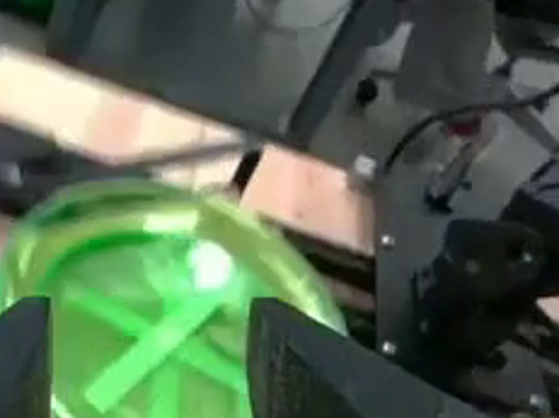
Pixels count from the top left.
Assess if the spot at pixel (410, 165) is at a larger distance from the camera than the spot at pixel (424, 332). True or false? True.
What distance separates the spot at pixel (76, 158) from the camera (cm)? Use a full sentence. Looking through the camera, the spot at pixel (76, 158) is about 55.8 centimeters away.
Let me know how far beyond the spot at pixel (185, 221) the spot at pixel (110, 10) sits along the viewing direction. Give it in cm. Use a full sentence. The depth gap between the spot at pixel (185, 221) and the farther spot at pixel (110, 10) is 162.5 centimeters.
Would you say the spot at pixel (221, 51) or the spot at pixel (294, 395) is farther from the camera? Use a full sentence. Looking at the spot at pixel (221, 51) and the spot at pixel (294, 395), the one further back is the spot at pixel (221, 51).
